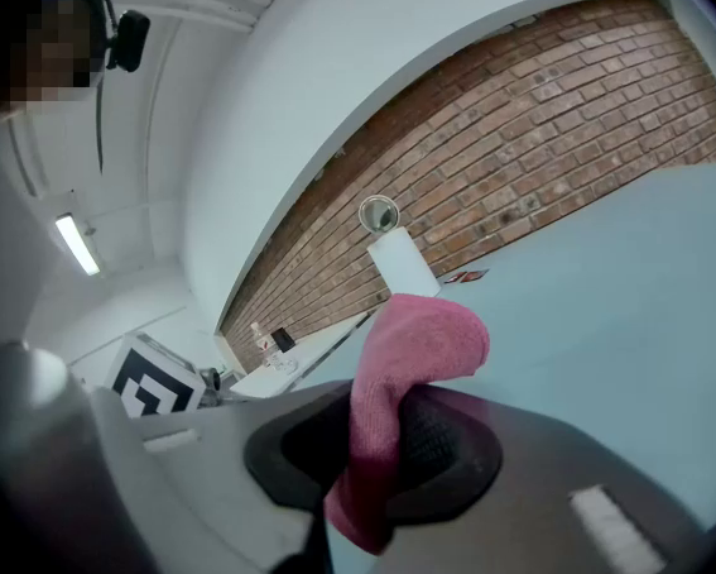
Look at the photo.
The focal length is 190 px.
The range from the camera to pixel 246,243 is 114.5 centimeters.
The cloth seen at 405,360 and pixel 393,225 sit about 55.8 centimeters from each other.
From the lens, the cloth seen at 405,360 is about 8.8 centimeters away.
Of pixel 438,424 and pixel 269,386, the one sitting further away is pixel 269,386.
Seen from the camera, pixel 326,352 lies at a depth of 69.6 centimeters.
